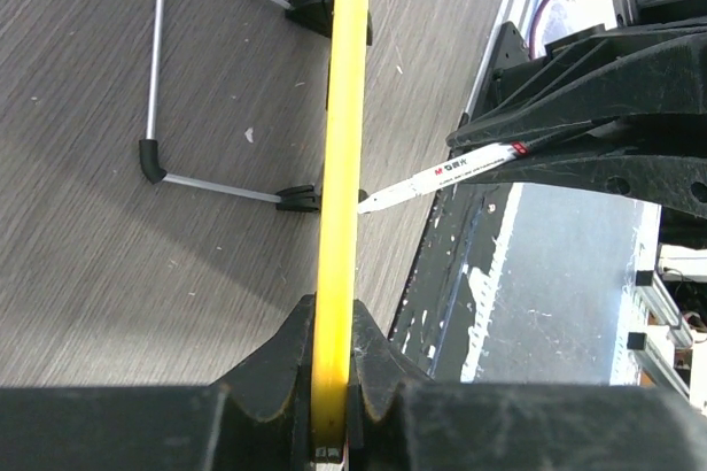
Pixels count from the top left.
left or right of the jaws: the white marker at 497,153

right

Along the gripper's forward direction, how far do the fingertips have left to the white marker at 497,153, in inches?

approximately 3.7 in

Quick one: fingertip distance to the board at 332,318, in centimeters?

approximately 5.5 cm

